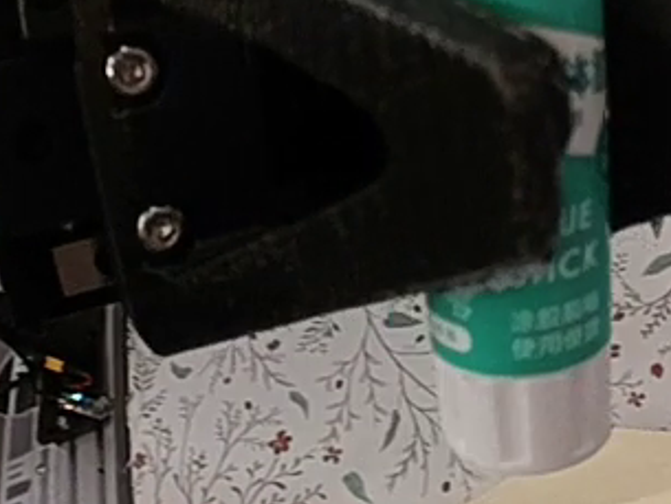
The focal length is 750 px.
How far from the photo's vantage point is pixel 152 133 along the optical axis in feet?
0.310

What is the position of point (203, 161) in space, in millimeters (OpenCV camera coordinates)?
(-17, -11, 97)

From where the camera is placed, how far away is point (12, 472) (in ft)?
2.078

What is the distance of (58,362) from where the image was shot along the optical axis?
659 mm

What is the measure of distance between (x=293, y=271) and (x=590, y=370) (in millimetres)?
31

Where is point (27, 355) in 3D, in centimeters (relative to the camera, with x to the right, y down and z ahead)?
(-29.0, 10.0, 66.4)

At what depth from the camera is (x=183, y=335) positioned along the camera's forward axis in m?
0.100

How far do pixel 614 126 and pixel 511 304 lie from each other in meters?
0.020

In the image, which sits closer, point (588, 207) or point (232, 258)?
point (588, 207)

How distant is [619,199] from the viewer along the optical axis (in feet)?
0.231

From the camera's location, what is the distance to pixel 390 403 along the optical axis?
544 millimetres

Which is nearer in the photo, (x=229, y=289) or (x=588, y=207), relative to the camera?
(x=588, y=207)

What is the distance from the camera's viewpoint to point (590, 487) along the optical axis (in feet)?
1.431

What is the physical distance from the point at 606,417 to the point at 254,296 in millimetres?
40

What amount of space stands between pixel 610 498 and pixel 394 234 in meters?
0.428

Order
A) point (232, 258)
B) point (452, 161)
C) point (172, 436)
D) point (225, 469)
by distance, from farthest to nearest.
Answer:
point (172, 436) → point (225, 469) → point (232, 258) → point (452, 161)

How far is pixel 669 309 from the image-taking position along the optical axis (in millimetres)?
503

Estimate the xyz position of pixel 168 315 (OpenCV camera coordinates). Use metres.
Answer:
(-0.023, 0.009, 0.101)

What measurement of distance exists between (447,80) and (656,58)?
24 mm

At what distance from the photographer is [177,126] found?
0.311 ft

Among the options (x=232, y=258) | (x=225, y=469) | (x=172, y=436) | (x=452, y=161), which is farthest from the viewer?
(x=172, y=436)

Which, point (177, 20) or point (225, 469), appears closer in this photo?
point (177, 20)
